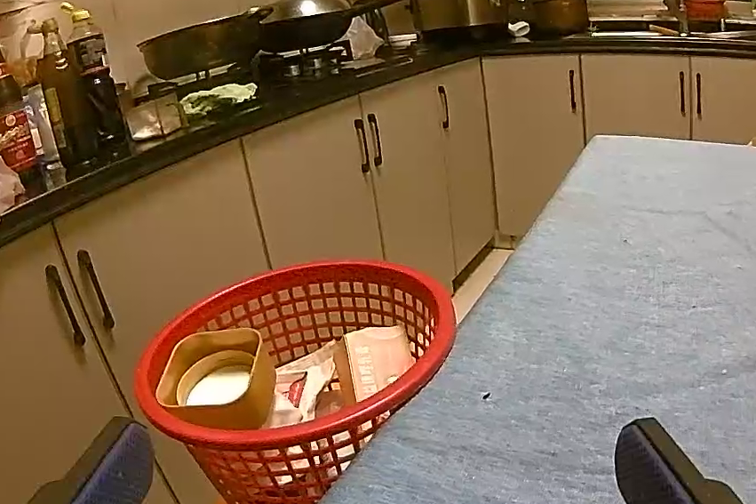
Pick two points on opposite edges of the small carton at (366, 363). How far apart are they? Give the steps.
Actual size ≈ 5.6 cm
Edge pixels: (335, 372), (410, 351)
Apparent size = √((410 − 335)² + (372 − 351)²) = 78 px
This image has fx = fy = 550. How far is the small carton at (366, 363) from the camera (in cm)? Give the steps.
Depth = focal length × actual size ÷ apparent size = 550 × 5.6 ÷ 78 = 39.5 cm
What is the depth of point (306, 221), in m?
1.13
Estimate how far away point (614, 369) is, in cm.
26.6
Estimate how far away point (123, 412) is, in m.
0.79
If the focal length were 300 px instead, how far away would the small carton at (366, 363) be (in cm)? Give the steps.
Depth = focal length × actual size ÷ apparent size = 300 × 5.6 ÷ 78 = 21.5 cm
